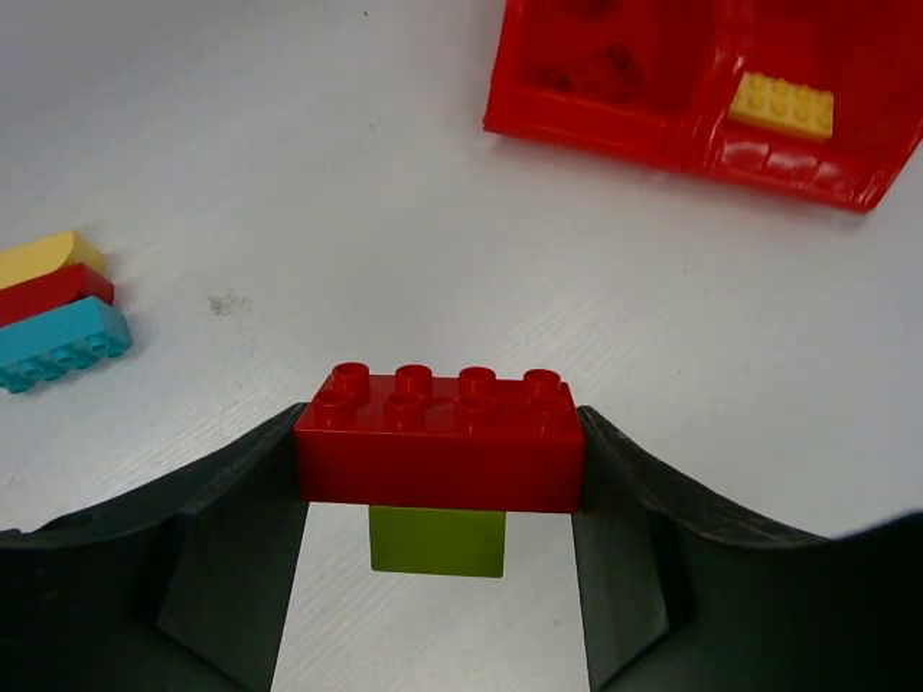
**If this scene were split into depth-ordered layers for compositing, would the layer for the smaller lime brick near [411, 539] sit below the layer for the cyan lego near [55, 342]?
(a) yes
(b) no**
(b)

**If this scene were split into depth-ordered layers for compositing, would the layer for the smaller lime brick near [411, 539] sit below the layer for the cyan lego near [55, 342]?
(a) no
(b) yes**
(a)

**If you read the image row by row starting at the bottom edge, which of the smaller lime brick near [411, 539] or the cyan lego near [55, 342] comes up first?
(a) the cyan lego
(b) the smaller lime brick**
(b)

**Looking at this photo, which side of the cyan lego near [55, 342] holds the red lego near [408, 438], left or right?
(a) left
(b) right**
(b)

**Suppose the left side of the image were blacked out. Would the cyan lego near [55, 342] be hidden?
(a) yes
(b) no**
(a)

